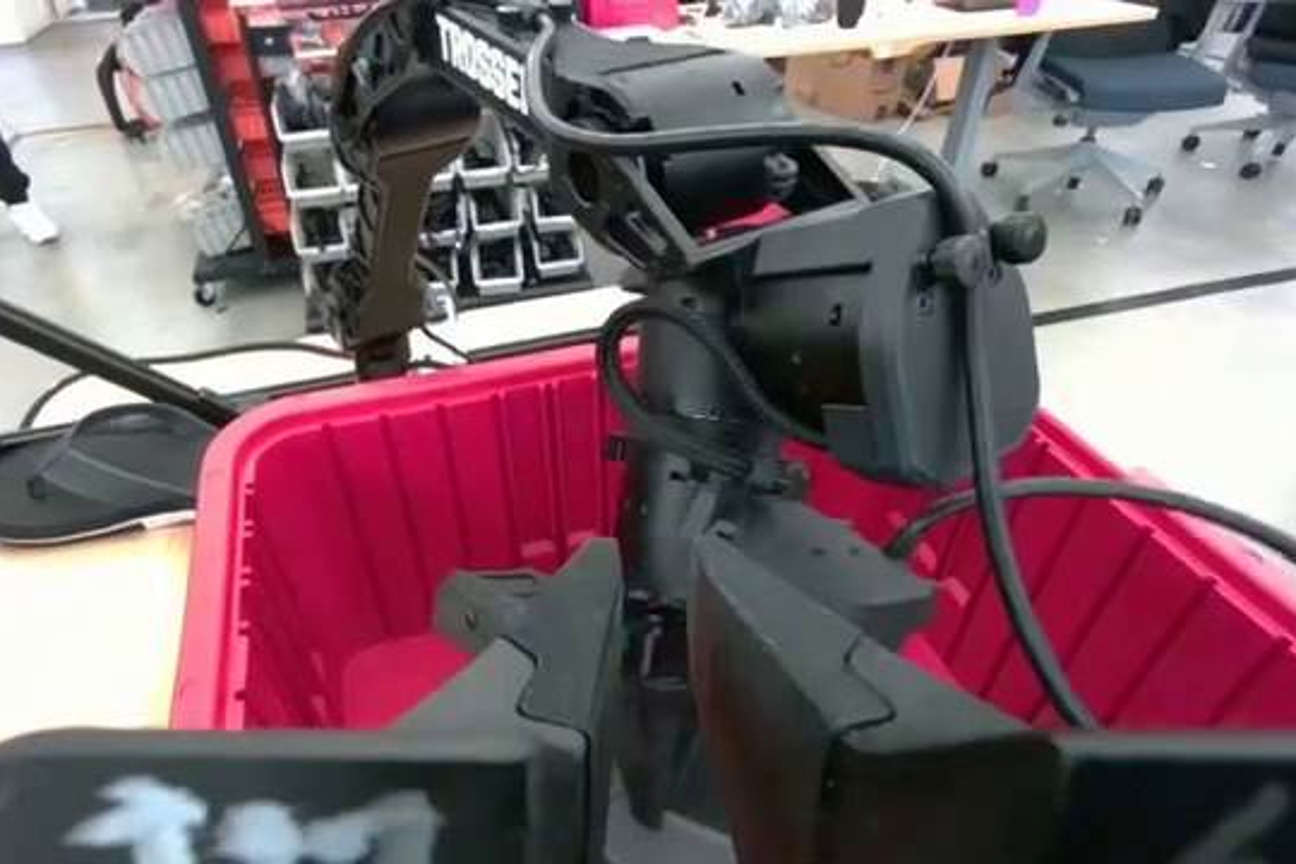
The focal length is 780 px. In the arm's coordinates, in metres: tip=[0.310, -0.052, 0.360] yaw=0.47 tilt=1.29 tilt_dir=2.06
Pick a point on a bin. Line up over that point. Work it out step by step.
Bin: at (382, 483)
Where the gripper would land: below the picture
Error right in the picture ≈ -0.138 m
Error up in the picture ≈ 0.282 m
Picture right, in the arm's axes = (cos(yaw), sin(yaw)) = (cos(0.47), sin(0.47)) = (0.892, 0.453)
Picture up, in the arm's axes = (-sin(yaw), cos(yaw)) = (-0.453, 0.892)
Move = error right × picture right + error up × picture up = -0.138 × (0.892, 0.453) + 0.282 × (-0.453, 0.892) = (-0.251, 0.189) m
Target = tip + move = (0.310, -0.052) + (-0.251, 0.189) = (0.059, 0.137) m
Length of the move = √((-0.251)² + 0.189²) = 0.314 m
Already lined up (within 0.02 m)? 0.314 ≥ 0.02, so no
